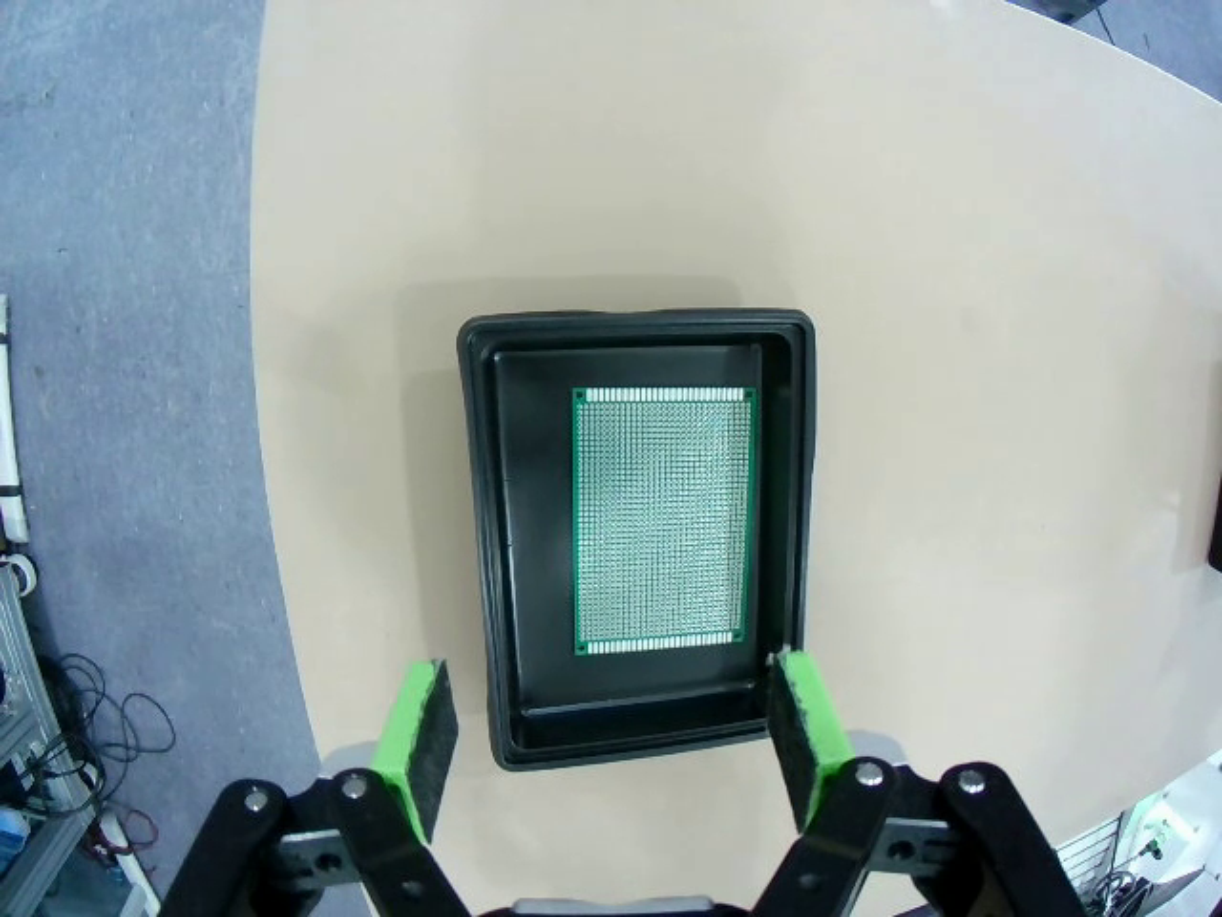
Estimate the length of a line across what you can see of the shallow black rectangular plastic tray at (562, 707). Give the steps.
Physical size ≈ 13.3 cm
Opposite edges: (478, 545), (805, 518)
Apparent size = √((805 − 478)² + (545 − 518)²) = 328 px
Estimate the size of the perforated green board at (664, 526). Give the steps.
Physical size ≈ 11.8 cm
Opposite edges: (664, 388), (664, 648)
Apparent size = 648 − 388 = 260 px
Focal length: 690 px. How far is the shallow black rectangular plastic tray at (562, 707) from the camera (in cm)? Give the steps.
Depth = focal length × physical size ÷ apparent size = 690 × 13.3 ÷ 328 = 28.0 cm
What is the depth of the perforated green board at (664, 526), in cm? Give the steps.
Depth = focal length × physical size ÷ apparent size = 690 × 11.8 ÷ 260 = 31.3 cm
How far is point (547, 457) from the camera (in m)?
0.283
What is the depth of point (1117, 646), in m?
0.379
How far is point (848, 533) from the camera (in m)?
0.319
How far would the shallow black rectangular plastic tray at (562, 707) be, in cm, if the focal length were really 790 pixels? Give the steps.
Depth = focal length × physical size ÷ apparent size = 790 × 13.3 ÷ 328 = 32.0 cm
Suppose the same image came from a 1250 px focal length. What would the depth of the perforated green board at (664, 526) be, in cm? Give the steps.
Depth = focal length × physical size ÷ apparent size = 1250 × 11.8 ÷ 260 = 56.7 cm
